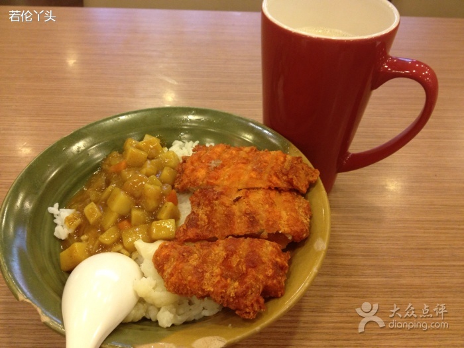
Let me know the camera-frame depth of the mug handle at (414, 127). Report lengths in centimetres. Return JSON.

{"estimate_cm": 35.8}

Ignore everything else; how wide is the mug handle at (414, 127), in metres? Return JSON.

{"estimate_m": 0.041}

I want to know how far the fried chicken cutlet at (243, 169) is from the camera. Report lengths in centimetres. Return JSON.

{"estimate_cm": 36.4}

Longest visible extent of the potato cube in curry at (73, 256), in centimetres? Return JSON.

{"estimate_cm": 2.3}

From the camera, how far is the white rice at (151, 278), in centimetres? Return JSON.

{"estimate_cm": 32.6}

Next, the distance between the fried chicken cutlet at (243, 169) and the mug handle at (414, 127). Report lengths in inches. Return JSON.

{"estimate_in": 4.8}

